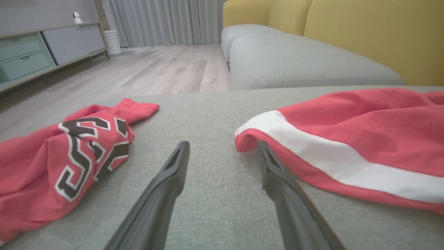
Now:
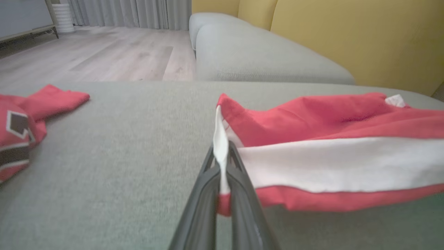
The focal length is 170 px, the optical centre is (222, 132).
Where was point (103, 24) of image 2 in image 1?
[145, 44]
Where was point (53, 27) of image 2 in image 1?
[105, 51]
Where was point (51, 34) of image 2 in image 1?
[103, 57]
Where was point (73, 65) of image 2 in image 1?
[123, 82]
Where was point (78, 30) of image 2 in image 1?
[124, 52]
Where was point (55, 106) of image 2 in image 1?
[138, 114]
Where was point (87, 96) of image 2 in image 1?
[158, 106]
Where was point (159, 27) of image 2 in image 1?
[193, 43]
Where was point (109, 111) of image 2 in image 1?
[177, 118]
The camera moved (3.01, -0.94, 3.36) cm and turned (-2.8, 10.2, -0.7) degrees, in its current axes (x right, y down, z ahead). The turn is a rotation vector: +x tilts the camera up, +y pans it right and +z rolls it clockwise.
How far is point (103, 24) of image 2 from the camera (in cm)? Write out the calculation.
Same point in image 1: (145, 44)
Lens distortion: too large to triangulate
Depth by eye ~ 285.0 cm
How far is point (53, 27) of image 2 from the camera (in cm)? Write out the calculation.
Same point in image 1: (105, 51)
Lens distortion: too large to triangulate
Depth by eye ~ 194.3 cm
